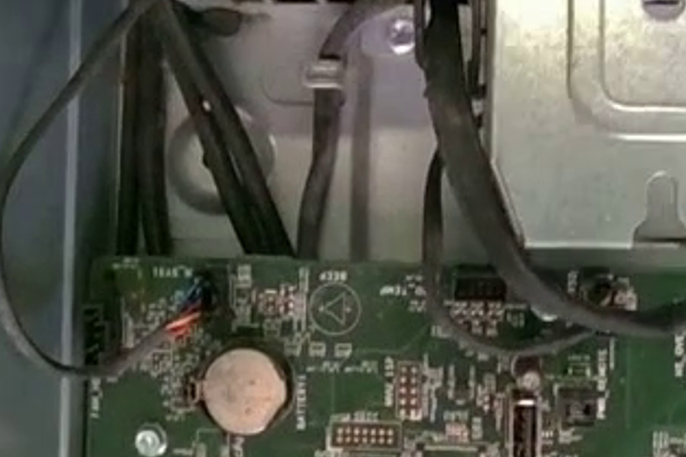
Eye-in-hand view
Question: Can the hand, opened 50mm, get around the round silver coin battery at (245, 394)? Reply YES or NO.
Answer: YES.

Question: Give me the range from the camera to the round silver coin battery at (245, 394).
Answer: Around 0.203m.

